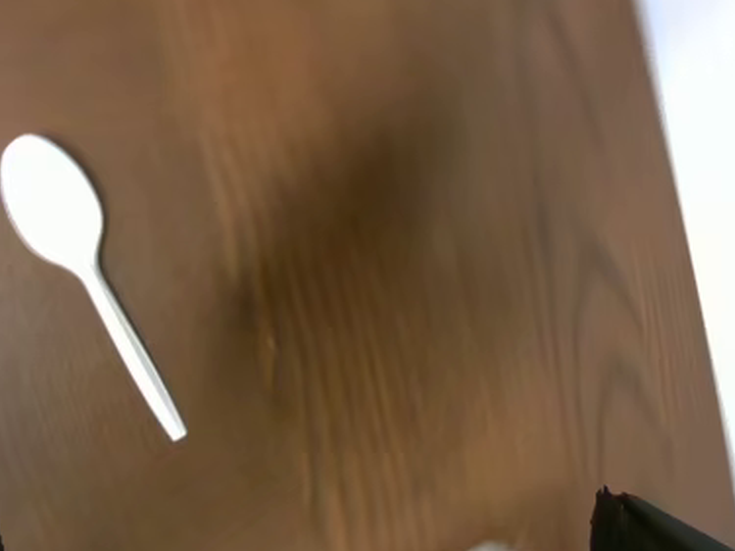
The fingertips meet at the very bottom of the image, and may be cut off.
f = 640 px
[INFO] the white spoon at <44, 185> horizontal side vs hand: left
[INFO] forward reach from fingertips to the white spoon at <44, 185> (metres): 0.232
